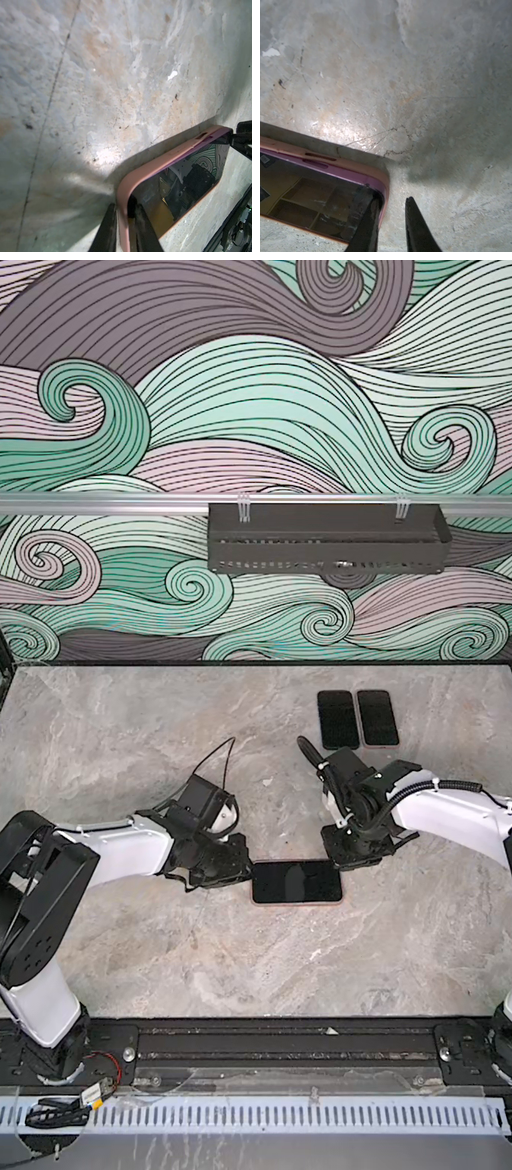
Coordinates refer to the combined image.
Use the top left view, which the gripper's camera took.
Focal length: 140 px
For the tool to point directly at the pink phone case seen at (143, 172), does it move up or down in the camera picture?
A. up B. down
A
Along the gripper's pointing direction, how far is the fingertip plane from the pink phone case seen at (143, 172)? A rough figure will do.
0.01 m
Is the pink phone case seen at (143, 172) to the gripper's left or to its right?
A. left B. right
B
